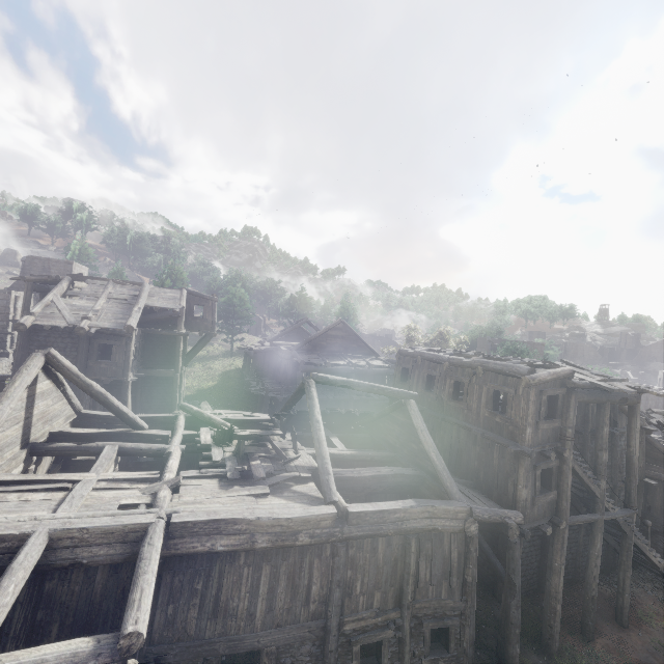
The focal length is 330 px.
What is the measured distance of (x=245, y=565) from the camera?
8.57 metres

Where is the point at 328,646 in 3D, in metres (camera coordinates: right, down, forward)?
(-0.10, 8.65, 9.12)

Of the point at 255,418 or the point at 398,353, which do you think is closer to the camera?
the point at 255,418

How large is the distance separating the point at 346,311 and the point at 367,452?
114ft

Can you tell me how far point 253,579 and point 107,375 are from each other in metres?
15.5

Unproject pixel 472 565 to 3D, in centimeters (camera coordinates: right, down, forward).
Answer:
(459, 764, 1084)

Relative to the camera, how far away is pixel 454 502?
36.1 ft

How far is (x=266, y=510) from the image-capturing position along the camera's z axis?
29.7 ft

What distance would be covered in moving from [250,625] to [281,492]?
10.4 feet

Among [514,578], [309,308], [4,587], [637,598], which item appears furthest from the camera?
[309,308]

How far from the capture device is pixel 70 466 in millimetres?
14852

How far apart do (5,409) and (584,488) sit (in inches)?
863

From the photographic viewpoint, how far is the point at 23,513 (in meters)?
7.69

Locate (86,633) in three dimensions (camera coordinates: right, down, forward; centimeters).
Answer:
(-543, 667, 734)

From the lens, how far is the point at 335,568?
9.28 m

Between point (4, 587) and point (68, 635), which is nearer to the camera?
point (4, 587)

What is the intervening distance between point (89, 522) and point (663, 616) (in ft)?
79.6

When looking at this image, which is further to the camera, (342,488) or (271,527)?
(342,488)

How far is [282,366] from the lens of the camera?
29.5m

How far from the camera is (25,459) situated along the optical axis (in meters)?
10.6

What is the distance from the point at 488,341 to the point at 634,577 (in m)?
31.9

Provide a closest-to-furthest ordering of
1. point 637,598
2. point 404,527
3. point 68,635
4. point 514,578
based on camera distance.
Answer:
1. point 68,635
2. point 404,527
3. point 514,578
4. point 637,598

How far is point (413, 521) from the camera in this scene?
10203 mm
